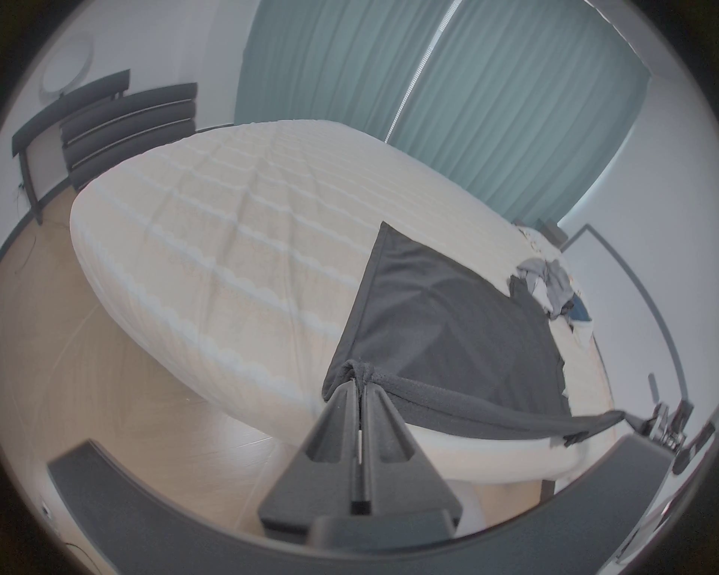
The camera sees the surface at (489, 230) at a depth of 726 millimetres.
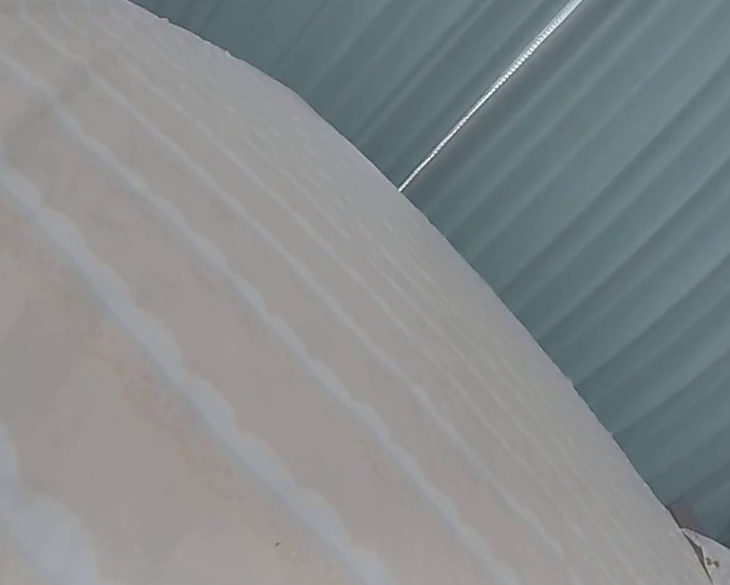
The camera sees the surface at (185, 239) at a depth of 227 millimetres.
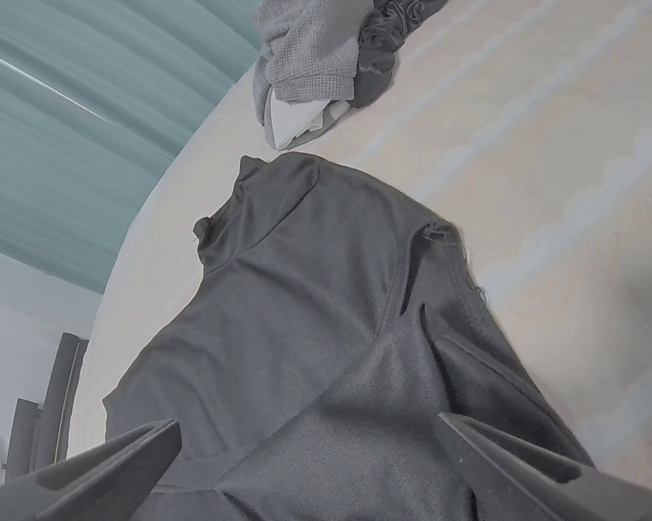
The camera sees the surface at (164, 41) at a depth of 1006 millimetres.
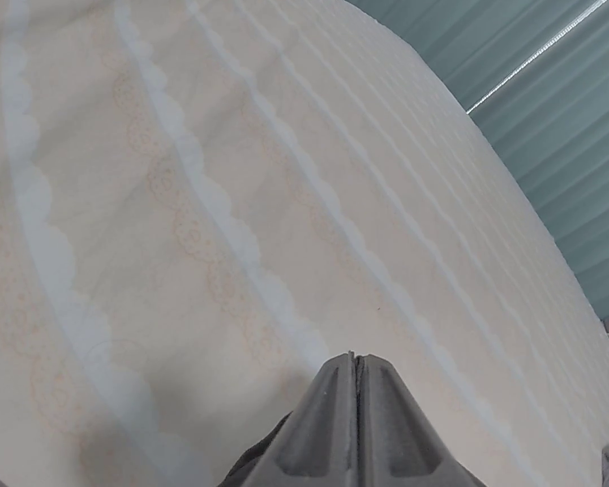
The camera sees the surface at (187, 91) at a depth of 168 millimetres.
